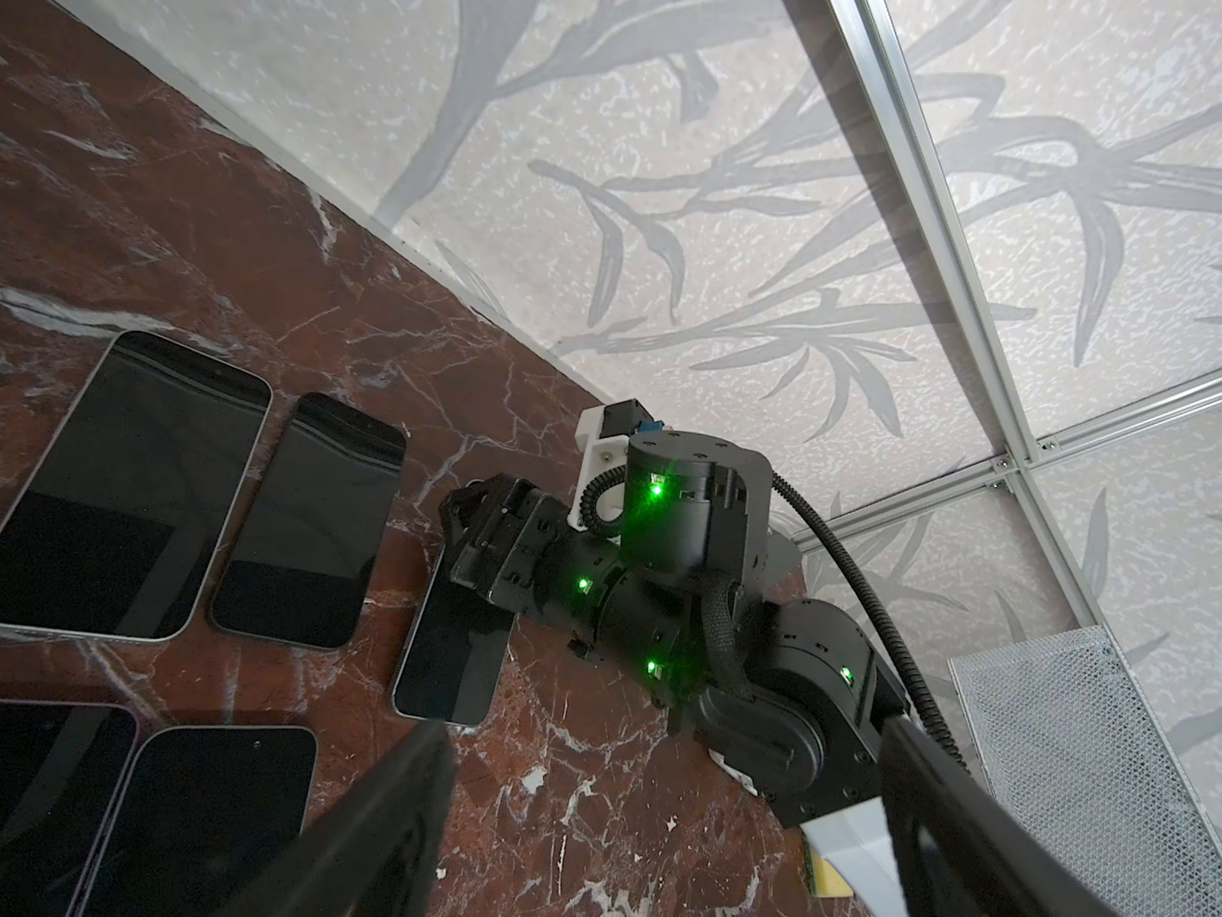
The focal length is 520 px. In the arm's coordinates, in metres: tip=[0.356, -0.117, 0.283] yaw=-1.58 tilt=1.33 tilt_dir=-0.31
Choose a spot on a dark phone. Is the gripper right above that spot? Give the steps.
Dark phone: pixel (213, 804)
Going straight down, the gripper lands at: (180, 867)
Error right in the picture ~ 0.001 m
Error up in the picture ~ 0.021 m
Picture right, in the arm's axes = (cos(yaw), sin(yaw)) = (cos(-1.58), sin(-1.58)) = (-0.009, -1.000)
Picture up, in the arm's axes = (-sin(yaw), cos(yaw)) = (1.000, -0.009)
Move = error right * picture right + error up * picture up = 0.001 * (-0.009, -1.000) + 0.021 * (1.000, -0.009) = (0.021, -0.001) m
Target = tip + move = (0.356, -0.117) + (0.021, -0.001) = (0.377, -0.118) m
Length of the move = sqrt(0.021**2 + (-0.001)**2) = 0.021 m
Lined up (within 0.02 m)? 0.021 >= 0.02, so no
